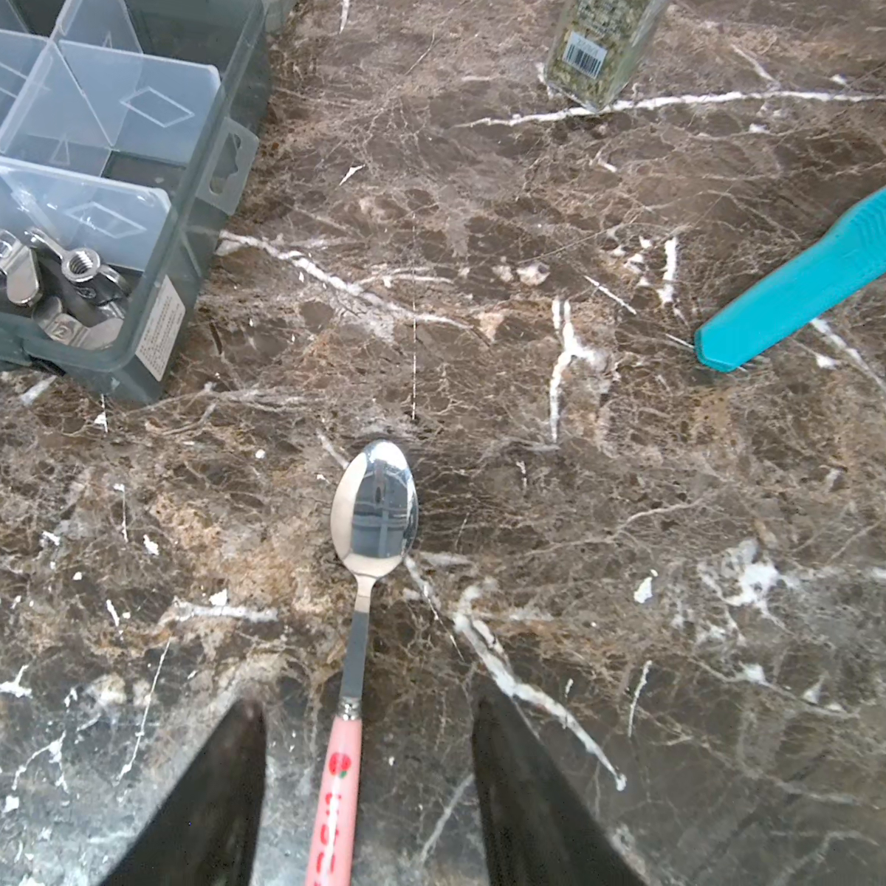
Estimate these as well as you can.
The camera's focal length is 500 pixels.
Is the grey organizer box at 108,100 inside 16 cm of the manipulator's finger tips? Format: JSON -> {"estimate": false}
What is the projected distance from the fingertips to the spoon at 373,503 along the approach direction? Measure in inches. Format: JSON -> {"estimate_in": 4.0}
